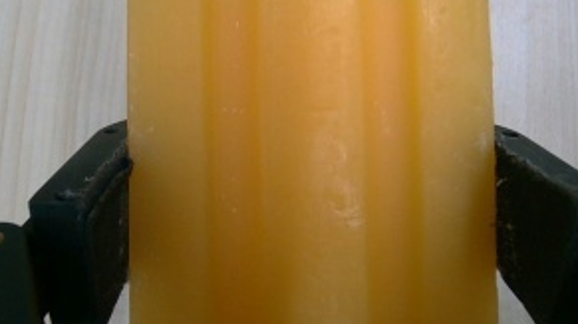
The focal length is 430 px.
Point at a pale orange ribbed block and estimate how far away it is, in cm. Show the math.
Pixel: (310, 120)
Opposite edges: (130, 144), (491, 139)
Size in the image = √((491 − 130)² + (144 − 139)²) = 361 px
Actual size ≈ 6.7 cm
Distance = focal length × actual size ÷ size in the image = 430 × 6.7 ÷ 361 = 8.0 cm
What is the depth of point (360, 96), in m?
0.08
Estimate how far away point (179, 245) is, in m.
0.08
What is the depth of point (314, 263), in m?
0.07
